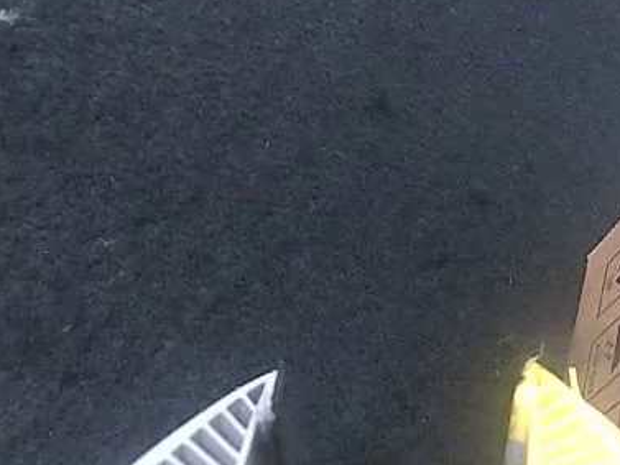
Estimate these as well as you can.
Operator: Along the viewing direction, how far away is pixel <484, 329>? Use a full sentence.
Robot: The distance from the camera to pixel <484, 329> is 21.5 centimetres.
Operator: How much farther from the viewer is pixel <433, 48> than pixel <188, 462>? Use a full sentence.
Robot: In this image, pixel <433, 48> is behind pixel <188, 462> by roughly 18.6 centimetres.
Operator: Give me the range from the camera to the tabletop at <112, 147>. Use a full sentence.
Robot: The estimated depth of the tabletop at <112, 147> from the camera is 22.2 centimetres.
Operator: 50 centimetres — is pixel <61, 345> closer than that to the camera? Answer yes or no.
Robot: Yes
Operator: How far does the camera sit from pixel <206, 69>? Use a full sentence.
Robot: Pixel <206, 69> has a depth from the camera of 25.2 centimetres.
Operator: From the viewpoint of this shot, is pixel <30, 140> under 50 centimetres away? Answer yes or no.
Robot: Yes
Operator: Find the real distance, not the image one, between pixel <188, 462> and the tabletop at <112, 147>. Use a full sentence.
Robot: From pixel <188, 462> to the tabletop at <112, 147> it is 13.6 centimetres.
